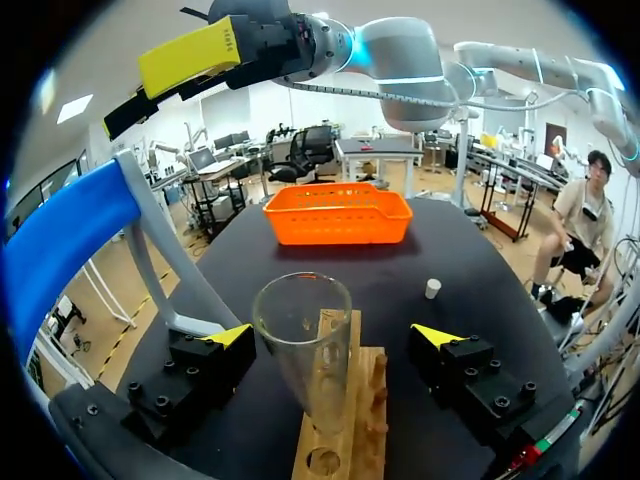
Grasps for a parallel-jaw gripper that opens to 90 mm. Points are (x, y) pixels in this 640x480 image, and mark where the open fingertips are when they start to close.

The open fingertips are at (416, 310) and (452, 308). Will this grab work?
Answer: No

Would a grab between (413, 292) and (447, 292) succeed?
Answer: Yes

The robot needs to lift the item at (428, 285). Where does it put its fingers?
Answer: [[418, 289], [443, 297]]

